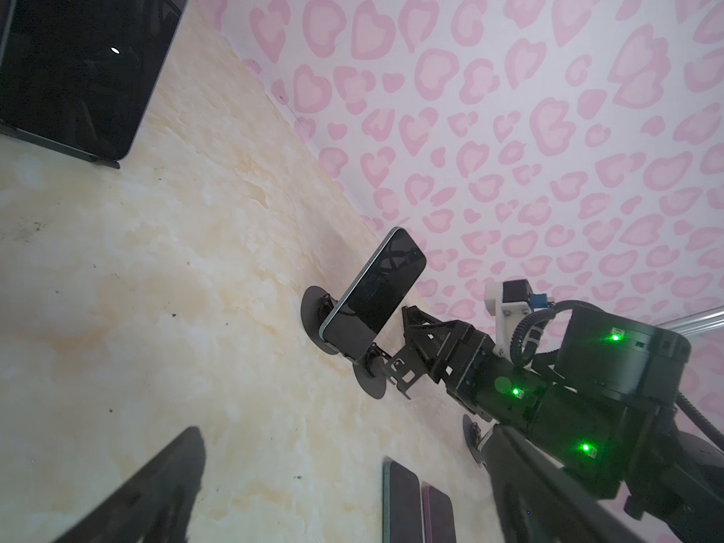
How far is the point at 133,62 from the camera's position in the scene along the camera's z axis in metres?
0.196

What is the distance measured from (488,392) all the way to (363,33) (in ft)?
1.704

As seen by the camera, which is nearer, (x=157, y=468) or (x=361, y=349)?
(x=157, y=468)

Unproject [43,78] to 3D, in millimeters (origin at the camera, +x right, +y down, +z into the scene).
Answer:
(-193, -109, 173)

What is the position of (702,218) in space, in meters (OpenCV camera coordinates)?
(0.673, -0.099, 0.643)

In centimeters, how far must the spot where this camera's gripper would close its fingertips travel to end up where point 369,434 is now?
31.4

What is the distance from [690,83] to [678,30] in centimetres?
8.7

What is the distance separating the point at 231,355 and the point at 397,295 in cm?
19.4

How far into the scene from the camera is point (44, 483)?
0.144 meters

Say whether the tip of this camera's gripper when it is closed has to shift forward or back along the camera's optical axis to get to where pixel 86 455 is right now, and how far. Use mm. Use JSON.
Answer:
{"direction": "forward", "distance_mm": 67}

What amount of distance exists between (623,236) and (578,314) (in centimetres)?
56.6

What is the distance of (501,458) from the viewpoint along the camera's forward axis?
9.0 centimetres

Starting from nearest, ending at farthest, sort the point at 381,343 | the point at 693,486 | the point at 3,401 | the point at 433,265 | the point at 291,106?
1. the point at 3,401
2. the point at 693,486
3. the point at 381,343
4. the point at 291,106
5. the point at 433,265

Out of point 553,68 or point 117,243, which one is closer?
point 117,243

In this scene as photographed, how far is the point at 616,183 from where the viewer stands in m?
0.614

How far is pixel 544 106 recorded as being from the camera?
54.3 cm

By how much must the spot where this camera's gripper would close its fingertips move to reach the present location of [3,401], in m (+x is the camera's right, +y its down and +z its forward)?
(-0.175, 0.011, 0.049)

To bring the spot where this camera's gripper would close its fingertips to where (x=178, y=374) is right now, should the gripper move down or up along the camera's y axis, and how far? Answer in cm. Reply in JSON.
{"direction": "down", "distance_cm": 2.0}

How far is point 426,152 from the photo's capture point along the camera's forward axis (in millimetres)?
597

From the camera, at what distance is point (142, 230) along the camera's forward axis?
9.38 inches

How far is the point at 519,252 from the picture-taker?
0.716 meters

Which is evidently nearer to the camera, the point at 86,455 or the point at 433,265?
the point at 86,455

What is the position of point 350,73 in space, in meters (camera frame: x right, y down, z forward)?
(-0.021, -0.319, 0.524)

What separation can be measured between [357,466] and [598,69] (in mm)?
658

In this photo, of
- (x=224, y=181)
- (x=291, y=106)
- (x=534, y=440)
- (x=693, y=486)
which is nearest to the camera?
(x=693, y=486)

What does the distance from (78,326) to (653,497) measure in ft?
1.289

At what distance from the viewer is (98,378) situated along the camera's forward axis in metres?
0.178
